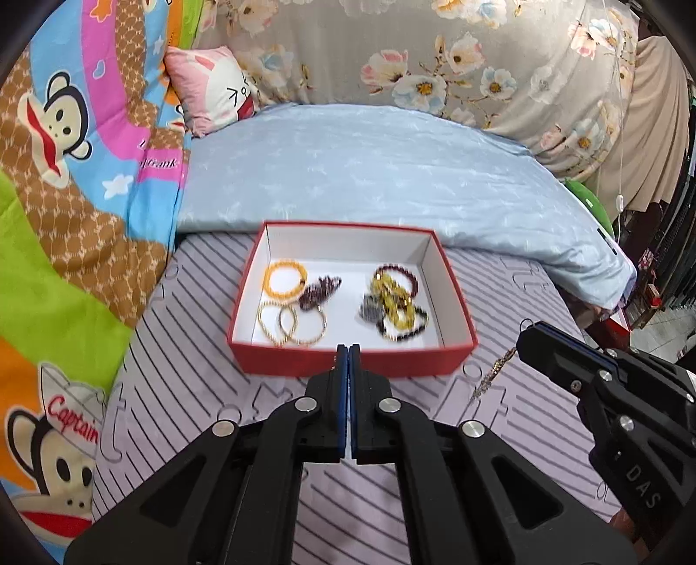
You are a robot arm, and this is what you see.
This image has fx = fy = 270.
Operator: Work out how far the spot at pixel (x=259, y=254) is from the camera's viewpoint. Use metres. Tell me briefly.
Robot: The depth of the spot at pixel (x=259, y=254) is 0.312 m.
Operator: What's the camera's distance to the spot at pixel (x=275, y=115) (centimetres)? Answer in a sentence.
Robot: The distance between the lens and the spot at pixel (x=275, y=115) is 80.8 cm.
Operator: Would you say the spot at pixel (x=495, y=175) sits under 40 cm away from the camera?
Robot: No.
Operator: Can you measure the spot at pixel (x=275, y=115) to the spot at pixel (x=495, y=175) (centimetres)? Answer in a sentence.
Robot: Taking depth into account, the spot at pixel (x=275, y=115) and the spot at pixel (x=495, y=175) are 76.7 cm apart.
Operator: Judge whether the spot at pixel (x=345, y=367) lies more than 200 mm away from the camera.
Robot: No.
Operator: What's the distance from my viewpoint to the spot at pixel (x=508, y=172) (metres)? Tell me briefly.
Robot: The depth of the spot at pixel (x=508, y=172) is 0.706 m.
